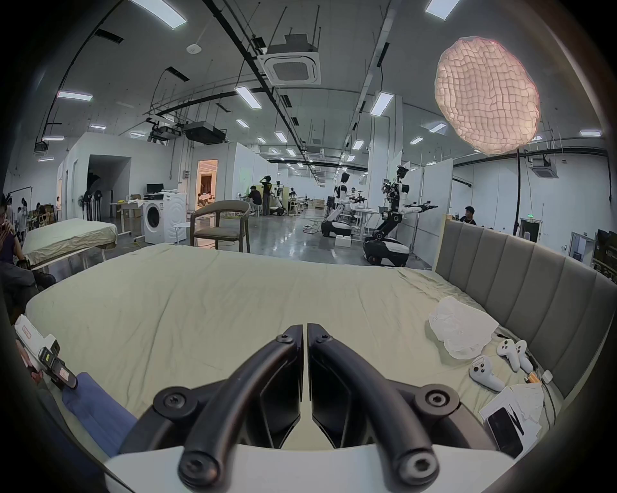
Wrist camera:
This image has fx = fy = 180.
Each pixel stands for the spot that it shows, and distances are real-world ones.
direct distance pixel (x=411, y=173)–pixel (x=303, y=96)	511 centimeters
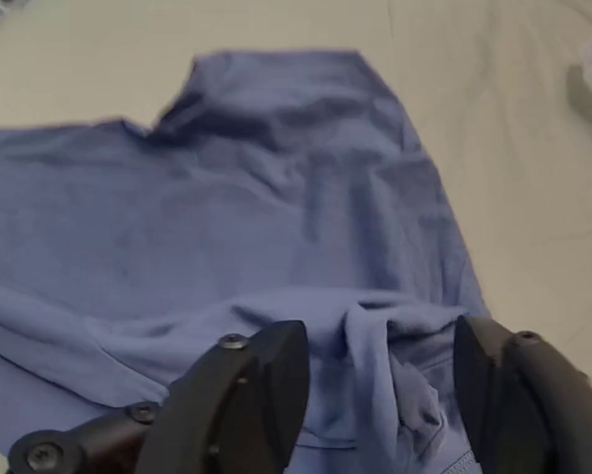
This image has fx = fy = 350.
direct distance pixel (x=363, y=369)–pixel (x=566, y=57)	41 centimeters
